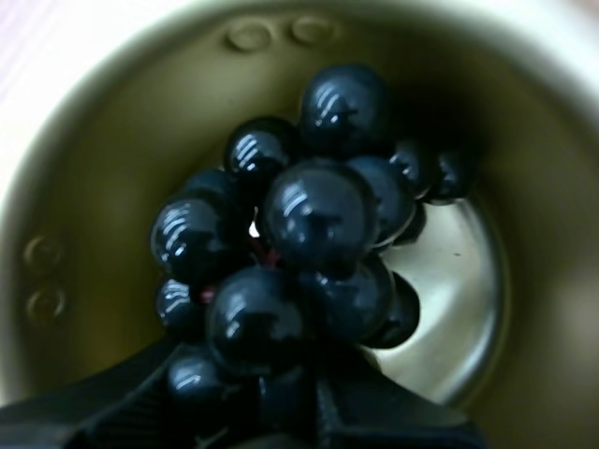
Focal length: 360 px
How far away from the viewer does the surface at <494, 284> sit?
I'd estimate 12.4cm.
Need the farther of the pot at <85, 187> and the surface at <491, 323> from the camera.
The farther one is the surface at <491, 323>.
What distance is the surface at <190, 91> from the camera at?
The camera is 10.1cm from the surface at <190, 91>.
